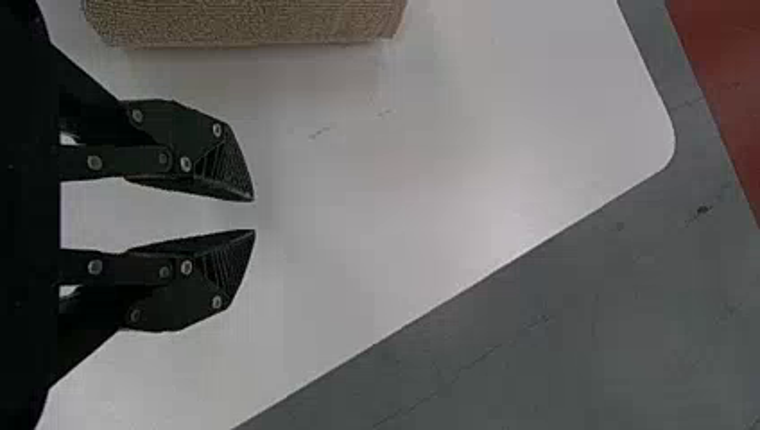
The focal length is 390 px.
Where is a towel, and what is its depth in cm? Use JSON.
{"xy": [246, 20], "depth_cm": 21.9}
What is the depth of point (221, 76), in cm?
23.8
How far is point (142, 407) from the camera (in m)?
0.203
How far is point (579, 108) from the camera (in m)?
0.332
